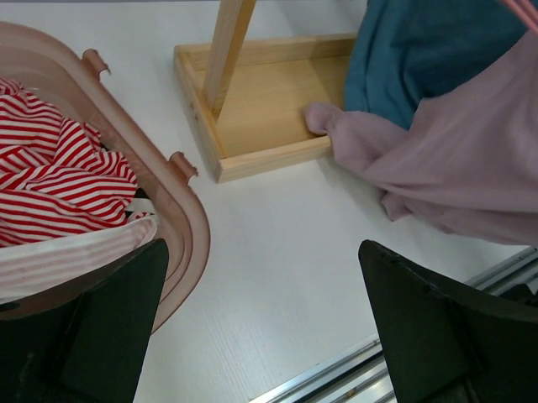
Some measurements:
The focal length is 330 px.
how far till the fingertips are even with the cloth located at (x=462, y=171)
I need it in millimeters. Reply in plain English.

The approach depth from the fingertips to the cloth located at (x=462, y=171) is about 244 mm.

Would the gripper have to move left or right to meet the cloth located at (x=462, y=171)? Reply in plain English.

In the photo, the cloth located at (x=462, y=171) is found to the right of the gripper.

